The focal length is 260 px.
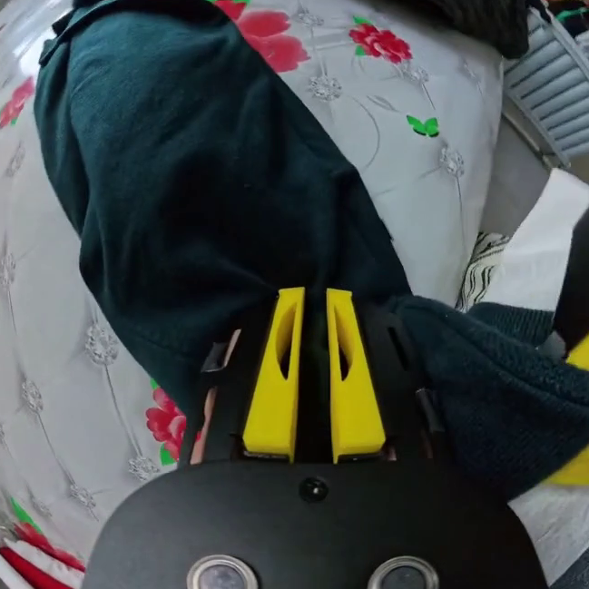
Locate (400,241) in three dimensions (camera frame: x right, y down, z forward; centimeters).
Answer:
(6.4, -3.2, 14.3)

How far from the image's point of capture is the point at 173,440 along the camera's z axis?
0.135 metres

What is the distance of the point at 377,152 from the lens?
0.473 ft

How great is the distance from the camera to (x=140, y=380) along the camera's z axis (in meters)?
0.134

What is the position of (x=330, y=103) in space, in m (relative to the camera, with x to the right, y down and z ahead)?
(0.022, -0.129, 0.143)

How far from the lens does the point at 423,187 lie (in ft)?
0.483

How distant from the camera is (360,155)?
0.143 meters

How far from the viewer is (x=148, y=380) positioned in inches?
5.29

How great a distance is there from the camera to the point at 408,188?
14.5 centimetres

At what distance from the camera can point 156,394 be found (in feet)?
0.442

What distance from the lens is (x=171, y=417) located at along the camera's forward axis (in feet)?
0.442
